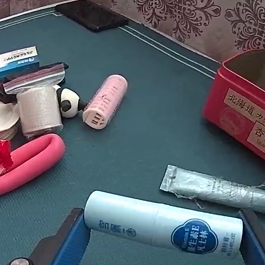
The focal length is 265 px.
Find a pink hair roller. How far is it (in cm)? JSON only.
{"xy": [106, 102], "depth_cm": 25.8}
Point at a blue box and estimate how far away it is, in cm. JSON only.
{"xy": [16, 62], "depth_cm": 29.6}
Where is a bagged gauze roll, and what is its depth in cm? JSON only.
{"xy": [40, 111], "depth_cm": 21.9}
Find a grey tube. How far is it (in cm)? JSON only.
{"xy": [218, 191], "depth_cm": 21.7}
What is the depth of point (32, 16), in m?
0.453
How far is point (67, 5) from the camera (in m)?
0.484
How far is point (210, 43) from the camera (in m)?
0.414
